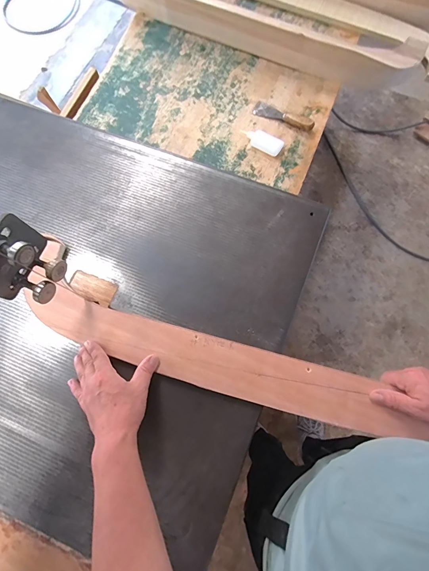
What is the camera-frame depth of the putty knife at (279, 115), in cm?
75.6
